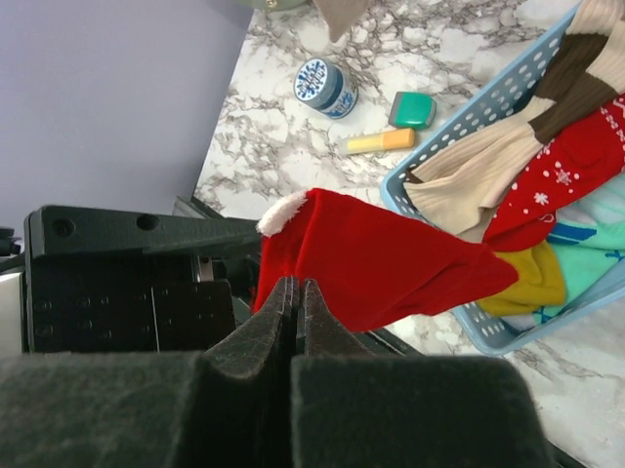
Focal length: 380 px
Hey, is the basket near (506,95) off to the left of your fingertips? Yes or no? No
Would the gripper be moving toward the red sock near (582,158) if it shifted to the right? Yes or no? Yes
